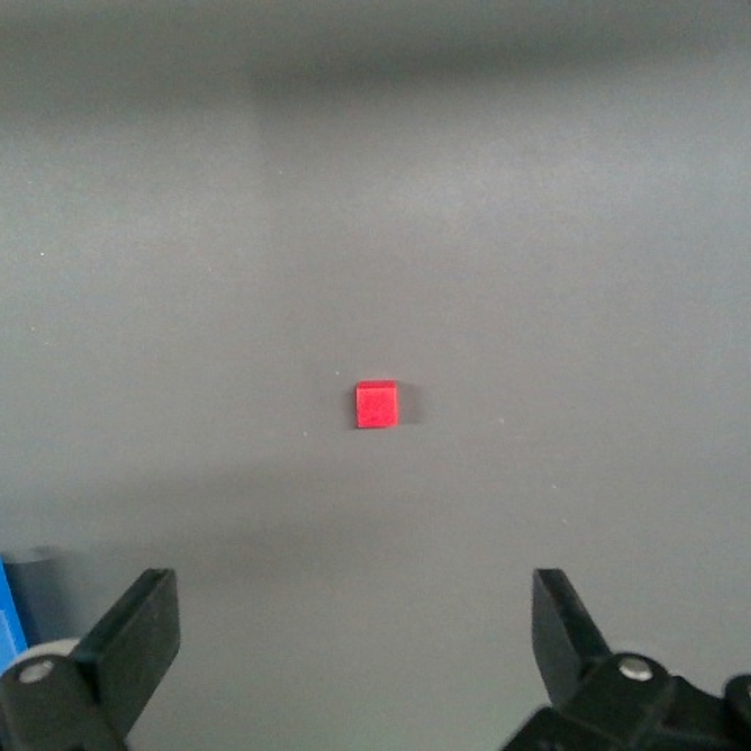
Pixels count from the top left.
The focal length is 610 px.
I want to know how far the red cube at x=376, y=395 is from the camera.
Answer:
0.550 m
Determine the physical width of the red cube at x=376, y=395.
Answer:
0.036 m
